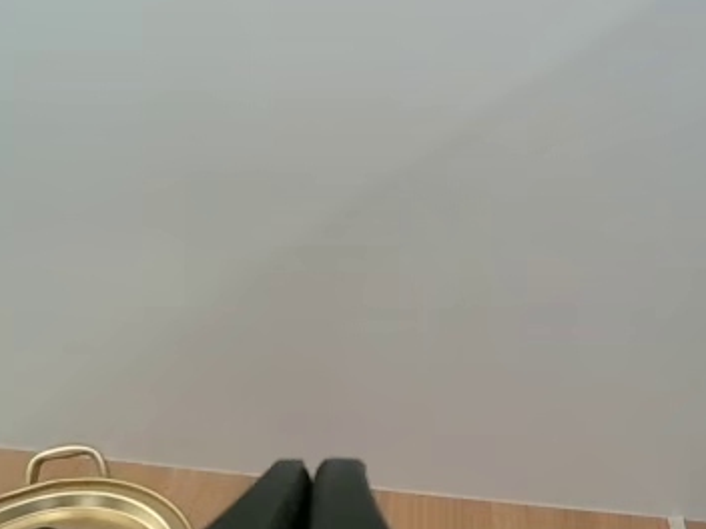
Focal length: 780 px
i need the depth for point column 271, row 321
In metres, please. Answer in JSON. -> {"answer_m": 0.593}
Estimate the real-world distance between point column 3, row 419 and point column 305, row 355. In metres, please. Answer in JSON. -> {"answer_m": 0.280}
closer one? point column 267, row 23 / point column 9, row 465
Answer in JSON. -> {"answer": "point column 267, row 23"}
